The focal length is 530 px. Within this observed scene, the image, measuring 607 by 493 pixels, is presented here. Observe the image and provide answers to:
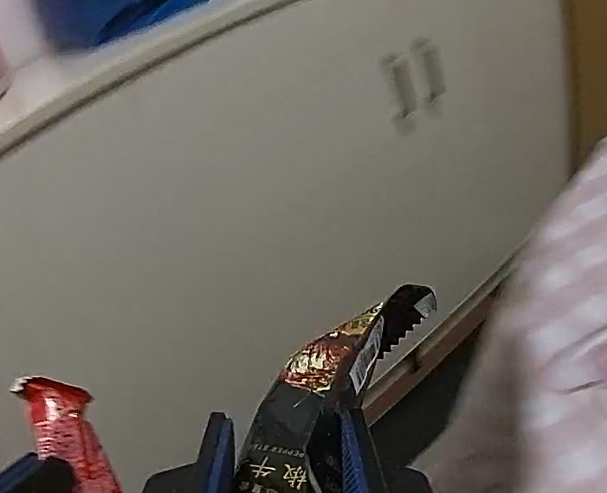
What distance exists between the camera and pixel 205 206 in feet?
2.001

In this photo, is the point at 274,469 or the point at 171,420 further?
the point at 171,420

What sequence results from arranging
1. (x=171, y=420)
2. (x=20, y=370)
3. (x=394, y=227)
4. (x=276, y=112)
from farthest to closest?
(x=394, y=227), (x=171, y=420), (x=276, y=112), (x=20, y=370)

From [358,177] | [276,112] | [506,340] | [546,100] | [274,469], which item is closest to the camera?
[274,469]

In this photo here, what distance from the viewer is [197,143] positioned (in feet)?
1.892

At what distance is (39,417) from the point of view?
172mm

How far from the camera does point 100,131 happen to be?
1.644ft

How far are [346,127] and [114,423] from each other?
493 mm

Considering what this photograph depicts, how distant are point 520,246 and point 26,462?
3.735 ft

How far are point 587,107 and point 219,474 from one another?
3.861 feet

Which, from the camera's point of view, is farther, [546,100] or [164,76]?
[546,100]

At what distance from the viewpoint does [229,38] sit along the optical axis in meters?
0.554

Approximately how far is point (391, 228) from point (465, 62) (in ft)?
0.983

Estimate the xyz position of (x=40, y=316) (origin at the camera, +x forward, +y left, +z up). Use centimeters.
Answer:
(52.1, 28.3, -7.1)

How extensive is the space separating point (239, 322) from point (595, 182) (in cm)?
53.1

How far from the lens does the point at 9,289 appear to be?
490 mm

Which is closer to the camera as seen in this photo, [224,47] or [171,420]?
[224,47]

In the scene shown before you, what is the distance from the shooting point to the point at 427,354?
102.9cm

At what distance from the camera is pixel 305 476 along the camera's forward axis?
10.8 centimetres

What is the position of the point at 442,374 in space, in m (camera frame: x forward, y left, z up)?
(1.027, -0.280, -0.255)

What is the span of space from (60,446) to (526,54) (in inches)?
38.87

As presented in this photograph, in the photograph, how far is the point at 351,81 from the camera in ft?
2.225

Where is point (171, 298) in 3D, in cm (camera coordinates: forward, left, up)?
(62.4, 15.8, -6.1)
